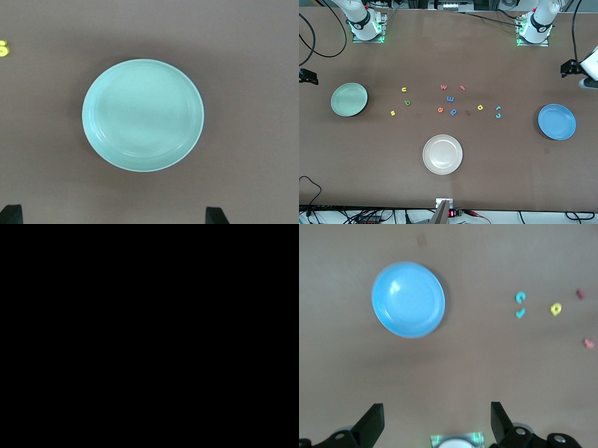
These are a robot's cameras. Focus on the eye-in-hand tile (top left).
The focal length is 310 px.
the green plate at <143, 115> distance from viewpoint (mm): 527
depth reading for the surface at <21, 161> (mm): 560
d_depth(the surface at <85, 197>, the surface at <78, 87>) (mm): 78
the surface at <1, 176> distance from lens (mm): 571
